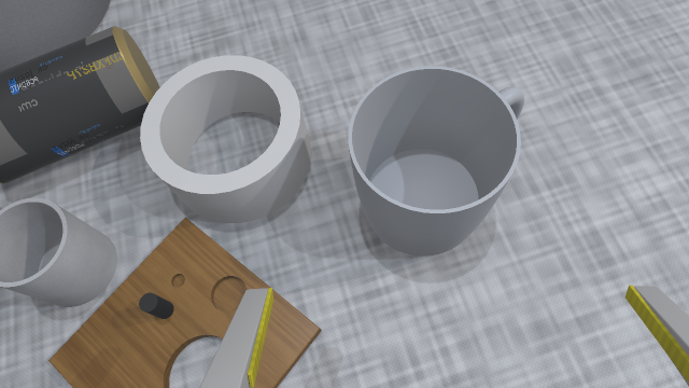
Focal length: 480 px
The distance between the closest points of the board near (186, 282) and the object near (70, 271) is 1.1 centimetres.
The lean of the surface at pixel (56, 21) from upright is 5 deg.
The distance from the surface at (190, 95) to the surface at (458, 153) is 18.1 centimetres.
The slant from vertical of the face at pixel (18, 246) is 0 deg.
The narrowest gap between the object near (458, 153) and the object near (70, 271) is 16.1 centimetres.
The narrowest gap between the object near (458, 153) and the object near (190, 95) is 3.8 centimetres.
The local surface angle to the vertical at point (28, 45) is 5 deg.
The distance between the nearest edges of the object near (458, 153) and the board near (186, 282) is 6.5 centimetres.
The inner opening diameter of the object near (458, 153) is 8.1 centimetres.
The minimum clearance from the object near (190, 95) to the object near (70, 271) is 5.2 centimetres.
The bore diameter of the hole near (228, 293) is 2.2 centimetres.
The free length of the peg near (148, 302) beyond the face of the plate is 2.3 centimetres.
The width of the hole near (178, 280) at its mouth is 0.9 centimetres.
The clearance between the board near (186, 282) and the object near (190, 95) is 0.7 centimetres.
